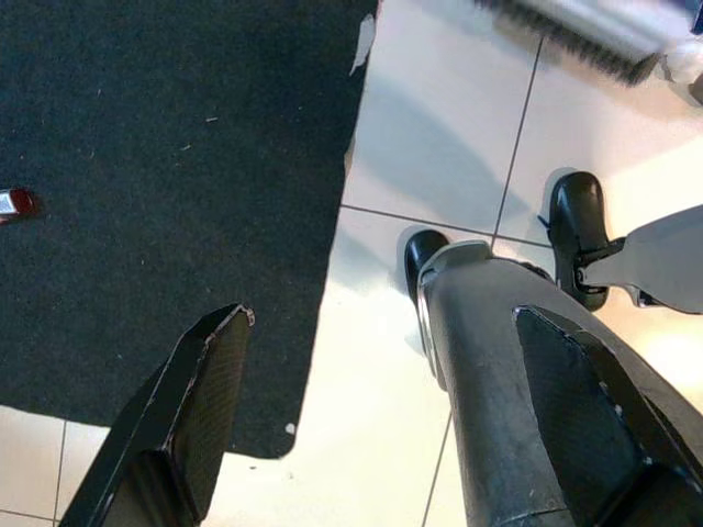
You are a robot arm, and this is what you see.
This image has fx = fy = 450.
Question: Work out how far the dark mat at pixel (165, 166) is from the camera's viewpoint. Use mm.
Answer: 604

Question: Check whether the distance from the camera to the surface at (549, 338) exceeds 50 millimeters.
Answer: Yes

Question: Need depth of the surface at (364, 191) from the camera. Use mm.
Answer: 600

